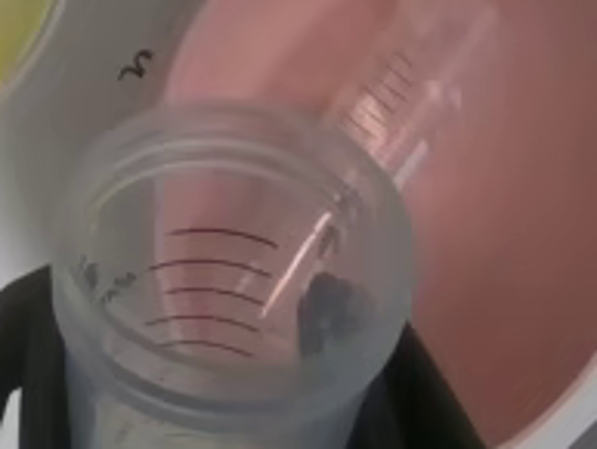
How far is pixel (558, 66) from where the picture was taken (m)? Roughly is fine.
0.30 metres.

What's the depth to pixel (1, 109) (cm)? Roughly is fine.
27 centimetres.

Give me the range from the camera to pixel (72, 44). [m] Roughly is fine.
0.28 metres.

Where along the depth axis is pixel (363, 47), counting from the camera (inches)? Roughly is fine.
12 inches.

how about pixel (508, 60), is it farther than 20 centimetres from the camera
Yes.

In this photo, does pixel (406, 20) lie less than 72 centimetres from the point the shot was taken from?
Yes.

